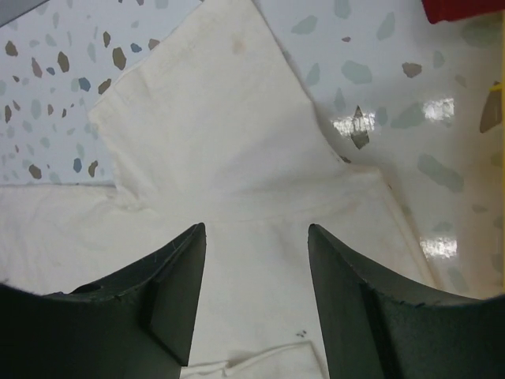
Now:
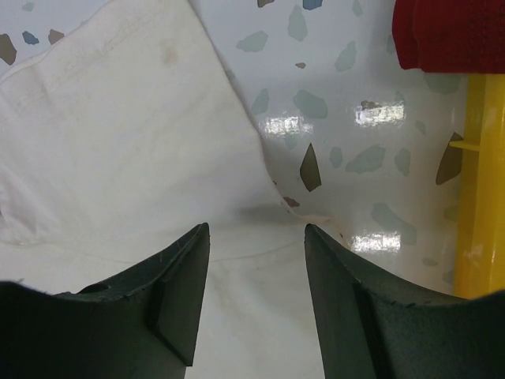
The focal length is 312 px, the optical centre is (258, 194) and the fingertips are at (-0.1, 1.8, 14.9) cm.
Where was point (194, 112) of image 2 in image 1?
[258, 90]
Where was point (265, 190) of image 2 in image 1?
[320, 149]
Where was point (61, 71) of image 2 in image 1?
[157, 69]
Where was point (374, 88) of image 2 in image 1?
[413, 51]
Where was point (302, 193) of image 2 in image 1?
[353, 150]
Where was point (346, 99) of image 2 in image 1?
[387, 63]
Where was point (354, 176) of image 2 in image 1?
[399, 131]
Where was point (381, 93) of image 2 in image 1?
[420, 54]
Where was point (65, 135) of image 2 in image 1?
[160, 119]
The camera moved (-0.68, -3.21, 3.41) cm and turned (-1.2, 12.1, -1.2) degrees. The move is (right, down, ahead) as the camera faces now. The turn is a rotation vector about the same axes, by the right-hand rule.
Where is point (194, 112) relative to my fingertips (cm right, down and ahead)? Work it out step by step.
In image 1: (258, 90)
Lens distortion: small
Without the rotation = (258, 90) rotated by (1.2, -12.1, 1.2) degrees = (193, 80)
Shift in y = 80 - 112 = -32 px
Pixels from centre = 80 - 194 = -114 px
Depth = (focal length * move down - pixels from centre * move ahead) / shift = (312 * (-3.21) - (-114) * 3.41) / (-32) = (-1001.52 - (-388.74)) / (-32) = -612.78 / (-32) = 19.1 cm
Right of the camera = (x - centre x) * depth / focal length = (194 - 258) * 19.1 / 312 = -3.9 cm
Down from the camera = (y - centre y) * depth / focal length = (112 - 194) * 19.1 / 312 = -5.0 cm
From the fingertips = (right, down, depth) - fingertips = (-3.9, -5.0, 19.1) - (-0.1, 1.8, 14.9) = (-3.8, -6.8, 4.2) cm
Would closing now pinch that exact spot? no
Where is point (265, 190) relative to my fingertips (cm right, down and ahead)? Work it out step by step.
In image 1: (320, 149)
Lens distortion: small
Without the rotation = (320, 149) rotated by (1.2, -12.1, 1.2) degrees = (254, 144)
Shift in y = 144 - 190 = -46 px
Pixels from centre = 144 - 194 = -50 px
Depth = (focal length * move down - pixels from centre * move ahead) / shift = (312 * (-3.21) - (-50) * 3.41) / (-46) = (-1001.52 - (-170.5)) / (-46) = -831.02 / (-46) = 18.1 cm
Right of the camera = (x - centre x) * depth / focal length = (265 - 258) * 18.1 / 312 = 0.4 cm
Down from the camera = (y - centre y) * depth / focal length = (190 - 194) * 18.1 / 312 = -0.2 cm
From the fingertips = (right, down, depth) - fingertips = (0.4, -0.2, 18.1) - (-0.1, 1.8, 14.9) = (0.5, -2.0, 3.2) cm
Would closing now pinch that exact spot? no
